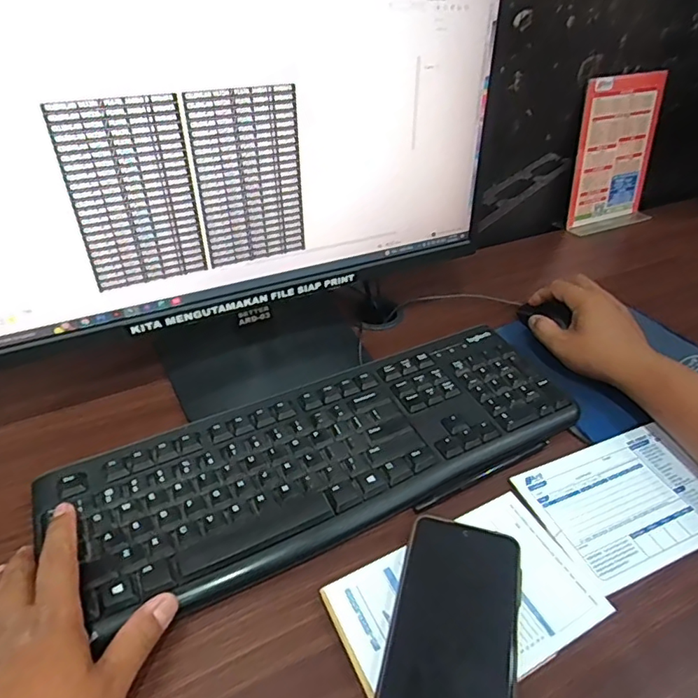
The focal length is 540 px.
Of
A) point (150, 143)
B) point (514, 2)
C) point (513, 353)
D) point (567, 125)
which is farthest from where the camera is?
point (567, 125)

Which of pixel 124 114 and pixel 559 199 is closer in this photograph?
pixel 124 114

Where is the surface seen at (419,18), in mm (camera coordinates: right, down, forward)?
(58, -272, 430)

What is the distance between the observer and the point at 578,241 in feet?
2.600

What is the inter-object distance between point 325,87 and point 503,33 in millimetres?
312

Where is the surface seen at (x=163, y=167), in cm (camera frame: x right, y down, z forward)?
(-14.1, -13.9, 41.5)

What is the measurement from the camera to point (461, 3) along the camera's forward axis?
43.6cm

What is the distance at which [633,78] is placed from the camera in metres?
0.708

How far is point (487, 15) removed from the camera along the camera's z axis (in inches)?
17.74

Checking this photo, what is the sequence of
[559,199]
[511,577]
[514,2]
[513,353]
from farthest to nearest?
[559,199]
[514,2]
[513,353]
[511,577]

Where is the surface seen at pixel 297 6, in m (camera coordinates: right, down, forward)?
(-0.038, -0.253, 0.390)

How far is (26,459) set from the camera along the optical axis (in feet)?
1.543

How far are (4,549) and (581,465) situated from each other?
0.448 meters

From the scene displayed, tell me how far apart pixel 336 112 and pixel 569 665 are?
442mm

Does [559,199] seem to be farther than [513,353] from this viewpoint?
Yes

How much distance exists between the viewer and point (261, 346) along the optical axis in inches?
22.08

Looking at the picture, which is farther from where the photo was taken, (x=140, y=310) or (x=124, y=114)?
(x=140, y=310)

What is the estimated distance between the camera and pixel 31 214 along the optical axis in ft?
1.303

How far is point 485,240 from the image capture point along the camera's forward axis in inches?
32.01

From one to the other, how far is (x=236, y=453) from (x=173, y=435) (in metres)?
0.059

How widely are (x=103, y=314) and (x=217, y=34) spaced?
0.780ft

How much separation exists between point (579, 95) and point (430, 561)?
0.640 metres

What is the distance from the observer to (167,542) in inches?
15.30
